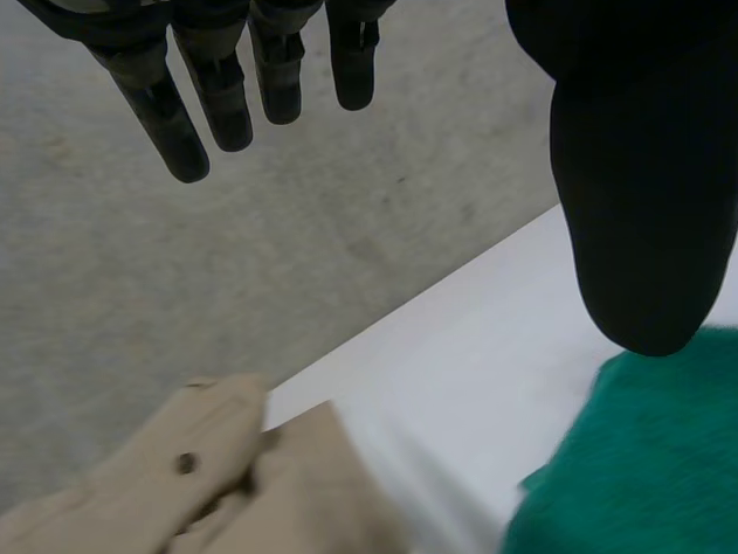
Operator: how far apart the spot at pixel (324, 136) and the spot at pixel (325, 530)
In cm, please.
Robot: Roughly 53 cm.
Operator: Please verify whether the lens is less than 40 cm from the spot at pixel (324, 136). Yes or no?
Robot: no
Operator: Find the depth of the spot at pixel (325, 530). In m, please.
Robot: Estimated at 0.27 m.
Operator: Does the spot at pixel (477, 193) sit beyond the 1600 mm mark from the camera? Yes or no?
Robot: no
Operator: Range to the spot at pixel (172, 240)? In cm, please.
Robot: Roughly 61 cm from the viewpoint.
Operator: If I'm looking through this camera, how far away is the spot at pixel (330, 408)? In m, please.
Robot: That's 0.45 m.
